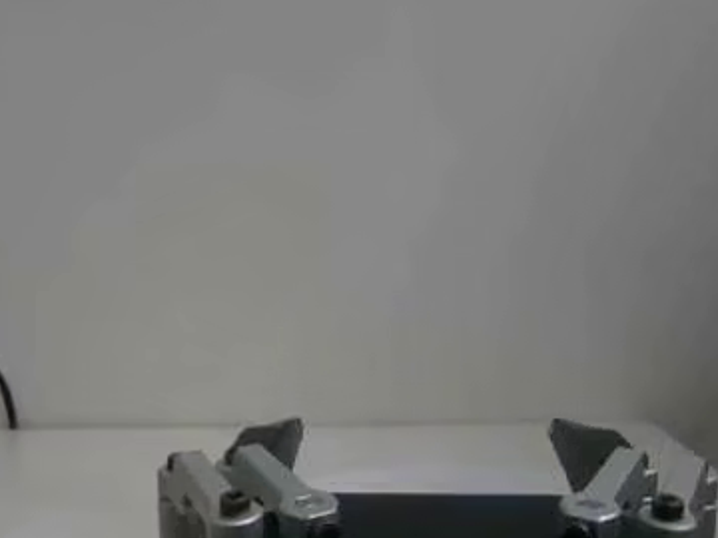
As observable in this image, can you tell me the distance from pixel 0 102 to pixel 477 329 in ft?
1.637

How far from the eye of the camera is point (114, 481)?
532 mm

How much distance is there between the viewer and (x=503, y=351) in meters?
0.643

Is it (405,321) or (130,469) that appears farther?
(405,321)

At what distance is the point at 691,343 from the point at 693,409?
0.070 meters

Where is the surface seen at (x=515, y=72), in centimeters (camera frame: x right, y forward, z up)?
(14.8, 61.0, 18.5)

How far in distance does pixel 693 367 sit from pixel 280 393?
1.378ft

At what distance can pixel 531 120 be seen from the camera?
616 mm

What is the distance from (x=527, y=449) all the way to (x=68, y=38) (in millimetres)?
563

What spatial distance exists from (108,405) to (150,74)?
12.61 inches

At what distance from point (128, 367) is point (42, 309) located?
9.7cm

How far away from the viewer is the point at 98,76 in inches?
24.46

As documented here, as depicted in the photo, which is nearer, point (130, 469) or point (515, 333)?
point (130, 469)

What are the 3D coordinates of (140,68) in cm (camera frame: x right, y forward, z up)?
(-20.2, 61.9, 18.5)

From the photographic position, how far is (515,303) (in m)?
0.638

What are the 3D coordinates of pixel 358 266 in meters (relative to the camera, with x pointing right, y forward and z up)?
(0.000, 0.634, 0.003)

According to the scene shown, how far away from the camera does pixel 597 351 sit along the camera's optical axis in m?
0.643

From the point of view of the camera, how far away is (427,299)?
25.10 inches

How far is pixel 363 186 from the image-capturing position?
0.626 metres

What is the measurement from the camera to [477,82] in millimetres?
612
